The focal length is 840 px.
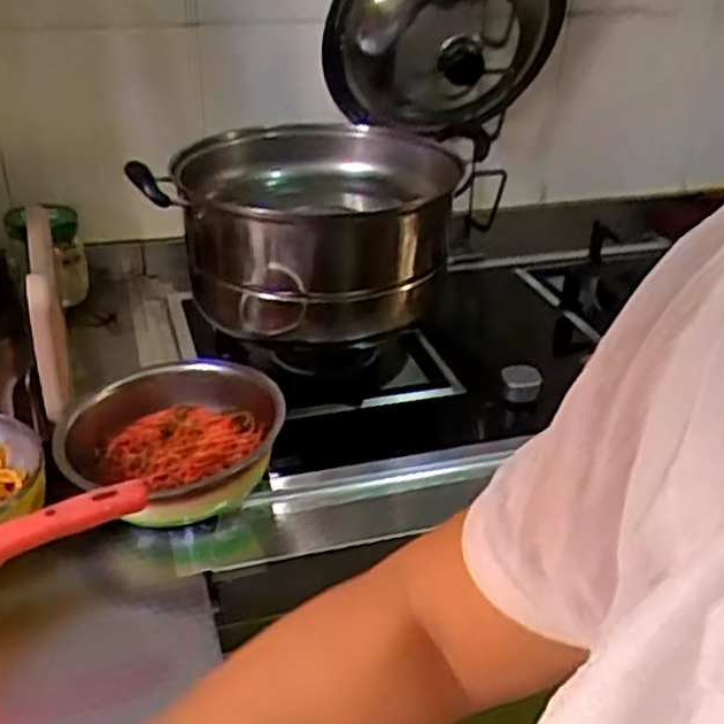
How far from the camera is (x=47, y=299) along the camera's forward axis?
2.363 ft

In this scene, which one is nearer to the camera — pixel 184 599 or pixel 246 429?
pixel 184 599

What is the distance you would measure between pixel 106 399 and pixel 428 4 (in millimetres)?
588

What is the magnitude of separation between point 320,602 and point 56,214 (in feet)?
2.544

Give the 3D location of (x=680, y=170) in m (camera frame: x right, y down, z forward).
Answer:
(0.511, -0.306, 1.379)

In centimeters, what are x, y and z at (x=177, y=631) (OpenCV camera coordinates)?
(-15.8, 23.0, 70.1)

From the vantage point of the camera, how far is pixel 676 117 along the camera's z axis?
4.390 ft

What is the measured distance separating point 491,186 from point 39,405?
705mm

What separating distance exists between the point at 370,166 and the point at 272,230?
0.798 ft

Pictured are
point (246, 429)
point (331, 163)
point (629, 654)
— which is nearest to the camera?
point (629, 654)

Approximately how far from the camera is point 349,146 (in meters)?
0.983

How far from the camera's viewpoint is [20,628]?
63.3cm

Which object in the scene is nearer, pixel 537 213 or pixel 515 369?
pixel 515 369

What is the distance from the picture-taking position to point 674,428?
0.228m

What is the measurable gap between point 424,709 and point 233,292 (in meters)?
0.556

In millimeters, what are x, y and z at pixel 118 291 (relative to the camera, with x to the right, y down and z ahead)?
(-325, -94, 1120)

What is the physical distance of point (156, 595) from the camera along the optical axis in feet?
2.280

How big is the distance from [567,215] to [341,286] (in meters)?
0.603

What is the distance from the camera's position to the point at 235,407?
0.817 metres

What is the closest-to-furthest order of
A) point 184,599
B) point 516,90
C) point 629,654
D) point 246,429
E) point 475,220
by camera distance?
point 629,654
point 184,599
point 246,429
point 516,90
point 475,220

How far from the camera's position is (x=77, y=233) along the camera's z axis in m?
1.098

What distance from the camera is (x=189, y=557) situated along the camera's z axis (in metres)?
0.709
